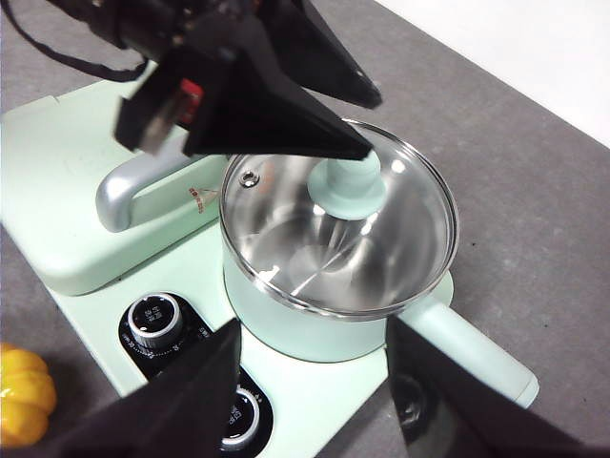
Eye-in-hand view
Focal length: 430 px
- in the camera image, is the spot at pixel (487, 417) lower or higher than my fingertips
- lower
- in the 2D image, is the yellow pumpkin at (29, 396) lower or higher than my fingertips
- lower
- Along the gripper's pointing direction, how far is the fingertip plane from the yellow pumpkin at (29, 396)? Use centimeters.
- 11.5 cm
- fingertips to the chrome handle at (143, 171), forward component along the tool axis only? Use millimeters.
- 184 mm
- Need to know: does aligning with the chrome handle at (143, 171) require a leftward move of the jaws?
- yes
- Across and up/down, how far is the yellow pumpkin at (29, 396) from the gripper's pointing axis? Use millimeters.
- left: 184 mm, down: 130 mm
